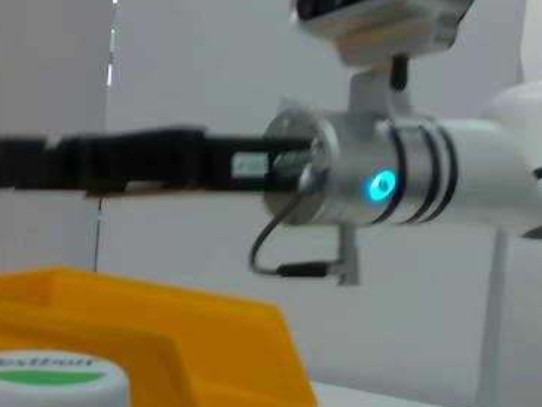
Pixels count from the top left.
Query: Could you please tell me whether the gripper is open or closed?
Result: I'm afraid it isn't clear from this view whether the gripper is open or closed.
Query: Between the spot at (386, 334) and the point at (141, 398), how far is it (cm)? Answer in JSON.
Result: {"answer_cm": 44.2}
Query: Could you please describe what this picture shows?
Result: A pale robot arm with a glowing blue ring light and a black attachment reaches across the view, with a yellow-orange bin and a white-lidded container in the lower left.
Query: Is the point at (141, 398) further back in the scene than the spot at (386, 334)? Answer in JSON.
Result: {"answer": false}
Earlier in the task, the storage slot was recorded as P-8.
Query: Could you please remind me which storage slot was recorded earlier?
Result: The storage slot recorded earlier was P-8.
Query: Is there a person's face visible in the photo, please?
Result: No, there isn't.
